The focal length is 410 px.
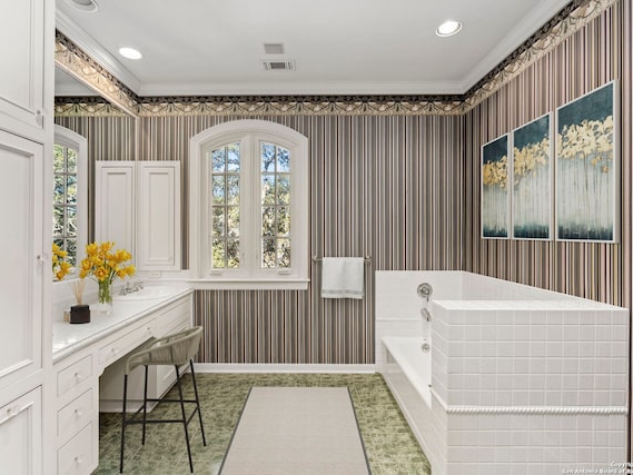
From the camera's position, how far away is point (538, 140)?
8.36ft

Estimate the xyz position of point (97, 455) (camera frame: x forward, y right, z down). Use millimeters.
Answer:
(2075, -1145, 1138)

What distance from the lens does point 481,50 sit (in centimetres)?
308

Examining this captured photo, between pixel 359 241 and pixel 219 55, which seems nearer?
pixel 219 55

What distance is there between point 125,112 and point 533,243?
3299 mm

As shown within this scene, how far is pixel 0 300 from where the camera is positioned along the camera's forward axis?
1.29 metres

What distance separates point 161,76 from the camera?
3.44 meters

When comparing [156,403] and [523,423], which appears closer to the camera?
[523,423]

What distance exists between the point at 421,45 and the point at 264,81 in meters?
1.37

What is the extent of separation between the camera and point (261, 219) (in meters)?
3.78

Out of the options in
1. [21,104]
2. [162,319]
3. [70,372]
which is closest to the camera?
[21,104]

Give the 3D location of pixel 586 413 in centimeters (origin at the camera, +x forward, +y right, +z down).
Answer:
(191, 124, 81)

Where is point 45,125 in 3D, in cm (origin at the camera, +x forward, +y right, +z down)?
(152, -104, -43)

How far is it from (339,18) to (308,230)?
1.78 meters

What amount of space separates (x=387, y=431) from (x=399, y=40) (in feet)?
8.81

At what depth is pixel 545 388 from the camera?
6.28ft

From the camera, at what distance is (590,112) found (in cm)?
211

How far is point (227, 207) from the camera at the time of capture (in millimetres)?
3777

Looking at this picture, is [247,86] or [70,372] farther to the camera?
[247,86]

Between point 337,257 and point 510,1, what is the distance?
2258 mm

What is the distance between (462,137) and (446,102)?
0.35 meters

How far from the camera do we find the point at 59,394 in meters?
1.73

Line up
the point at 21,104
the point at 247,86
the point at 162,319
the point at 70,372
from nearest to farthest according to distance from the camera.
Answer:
the point at 21,104, the point at 70,372, the point at 162,319, the point at 247,86
